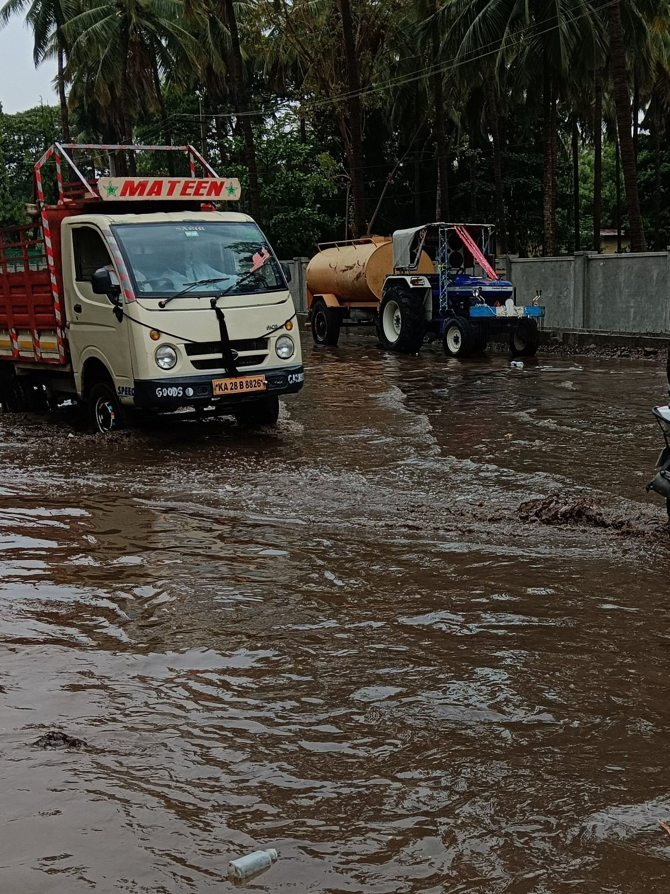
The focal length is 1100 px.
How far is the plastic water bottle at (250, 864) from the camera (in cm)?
305.9
